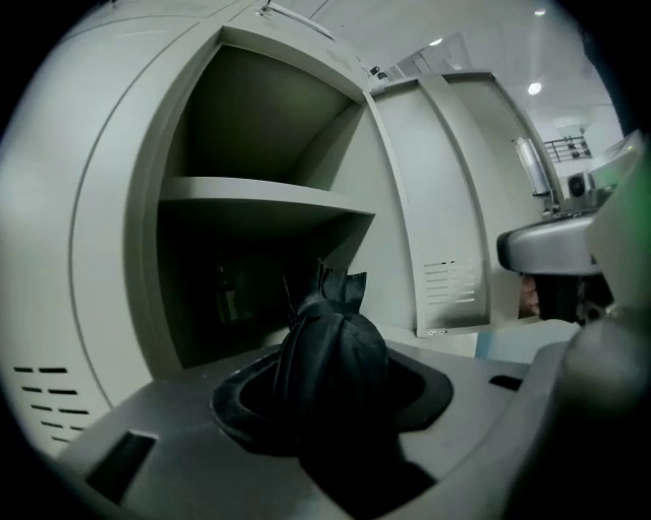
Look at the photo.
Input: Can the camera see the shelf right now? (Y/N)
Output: Y
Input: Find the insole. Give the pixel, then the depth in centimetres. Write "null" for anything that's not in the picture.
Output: null
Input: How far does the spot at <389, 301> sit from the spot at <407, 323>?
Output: 4.6 cm
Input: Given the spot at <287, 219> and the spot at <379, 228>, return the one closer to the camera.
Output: the spot at <287, 219>
